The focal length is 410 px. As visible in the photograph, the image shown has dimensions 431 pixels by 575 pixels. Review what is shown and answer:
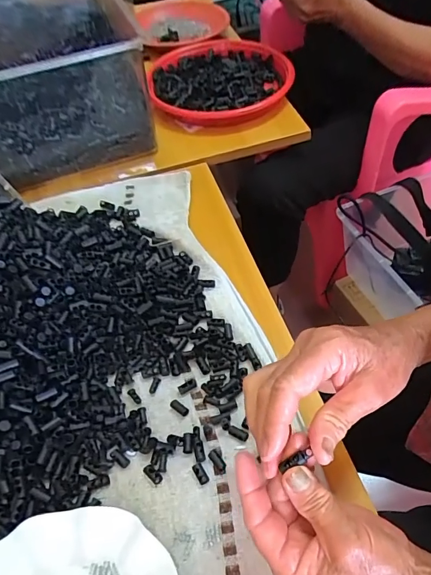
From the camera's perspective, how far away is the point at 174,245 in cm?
54.0

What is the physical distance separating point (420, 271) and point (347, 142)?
0.28m

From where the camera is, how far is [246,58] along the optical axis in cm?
82.4

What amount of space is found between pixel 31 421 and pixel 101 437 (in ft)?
0.19

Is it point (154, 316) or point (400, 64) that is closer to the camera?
point (154, 316)

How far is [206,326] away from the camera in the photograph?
0.45 meters

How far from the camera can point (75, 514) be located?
0.33 m

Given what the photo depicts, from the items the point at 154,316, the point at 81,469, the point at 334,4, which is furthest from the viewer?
the point at 334,4

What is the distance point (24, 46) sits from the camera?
0.91m

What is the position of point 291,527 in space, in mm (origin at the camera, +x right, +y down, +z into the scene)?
(52, 165, 246)

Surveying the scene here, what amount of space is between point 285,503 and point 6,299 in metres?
0.33

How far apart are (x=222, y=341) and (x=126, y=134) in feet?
1.20

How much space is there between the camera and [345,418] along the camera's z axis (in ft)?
0.82

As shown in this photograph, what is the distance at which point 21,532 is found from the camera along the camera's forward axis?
1.068 feet

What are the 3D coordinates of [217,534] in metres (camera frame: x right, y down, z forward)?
(0.003, 0.210, 0.314)

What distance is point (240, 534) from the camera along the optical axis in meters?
0.31

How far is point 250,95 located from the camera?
744mm

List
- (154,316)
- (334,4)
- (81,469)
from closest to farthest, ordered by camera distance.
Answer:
(81,469)
(154,316)
(334,4)

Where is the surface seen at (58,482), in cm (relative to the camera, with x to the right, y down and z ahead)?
(-13.3, 17.8, 36.2)

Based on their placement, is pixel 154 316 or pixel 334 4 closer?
pixel 154 316

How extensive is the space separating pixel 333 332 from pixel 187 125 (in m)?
0.54

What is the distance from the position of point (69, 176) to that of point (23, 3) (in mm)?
350
